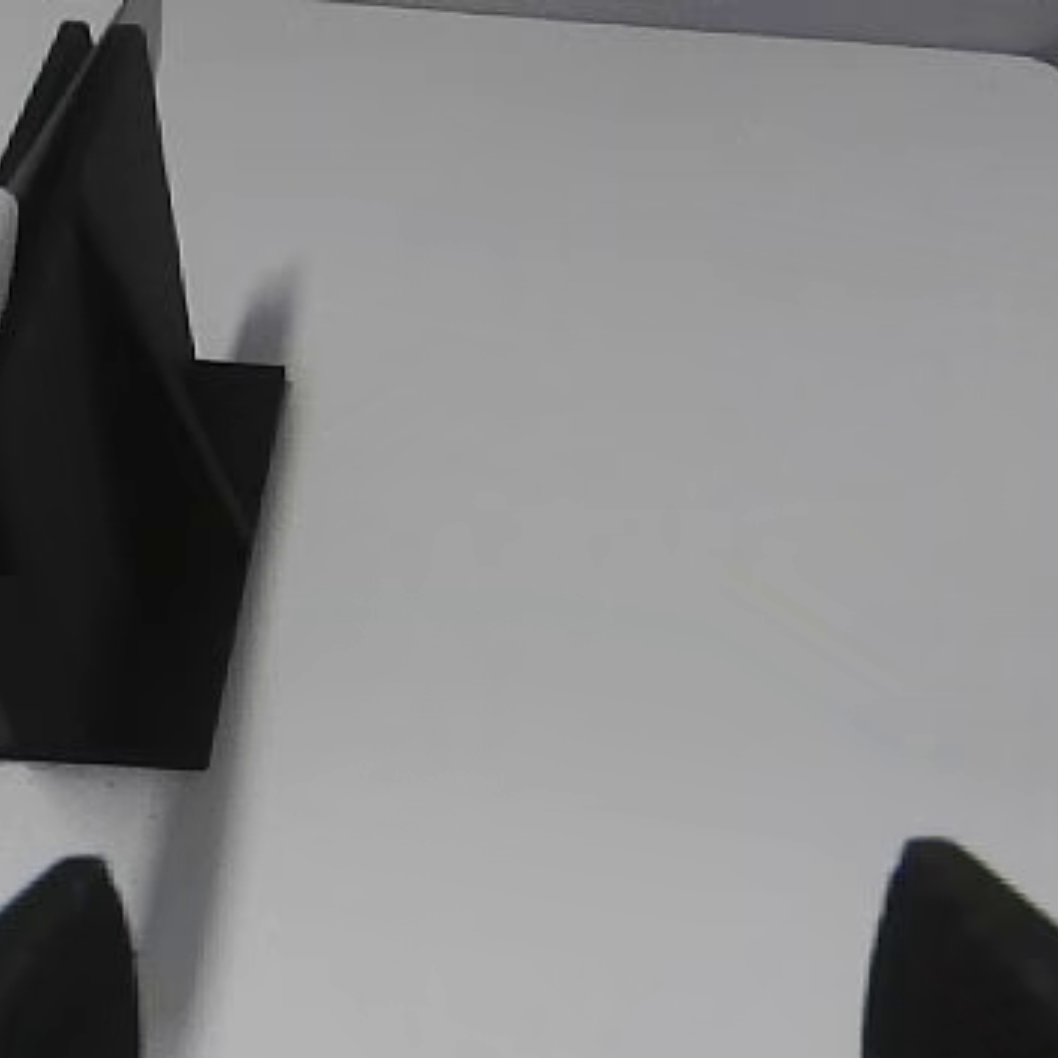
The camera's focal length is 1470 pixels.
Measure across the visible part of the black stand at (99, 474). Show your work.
Physical size ~ 16.7 cm
Opposite edges: (43, 759), (161, 165)
Size in pixels = sqrt((161 - 43)**2 + (759 - 165)**2) = 606 px
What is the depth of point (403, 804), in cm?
38.1
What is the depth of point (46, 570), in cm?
33.2
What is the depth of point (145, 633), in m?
0.403
